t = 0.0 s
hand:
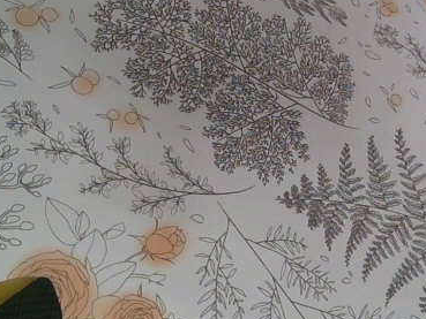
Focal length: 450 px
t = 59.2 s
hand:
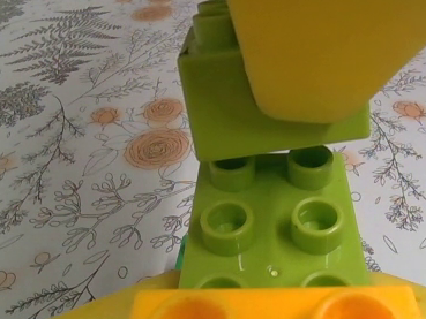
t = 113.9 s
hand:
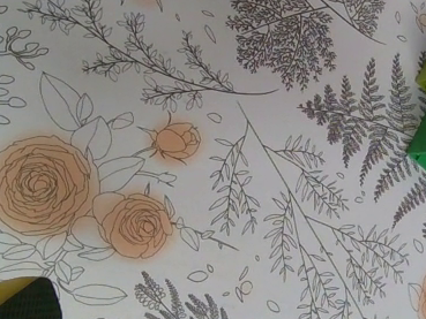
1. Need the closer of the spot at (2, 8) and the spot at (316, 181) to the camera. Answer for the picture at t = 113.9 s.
spot at (2, 8)
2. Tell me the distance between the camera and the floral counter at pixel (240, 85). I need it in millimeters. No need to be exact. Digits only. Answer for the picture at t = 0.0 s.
255
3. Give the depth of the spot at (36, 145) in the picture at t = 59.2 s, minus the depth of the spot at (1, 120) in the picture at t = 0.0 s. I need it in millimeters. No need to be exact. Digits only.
61
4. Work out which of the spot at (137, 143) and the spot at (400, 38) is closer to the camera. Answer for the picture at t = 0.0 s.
spot at (137, 143)
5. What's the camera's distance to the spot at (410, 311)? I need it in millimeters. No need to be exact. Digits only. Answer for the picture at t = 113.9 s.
234
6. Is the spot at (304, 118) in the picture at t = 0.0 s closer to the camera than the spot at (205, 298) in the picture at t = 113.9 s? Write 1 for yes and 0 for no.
0
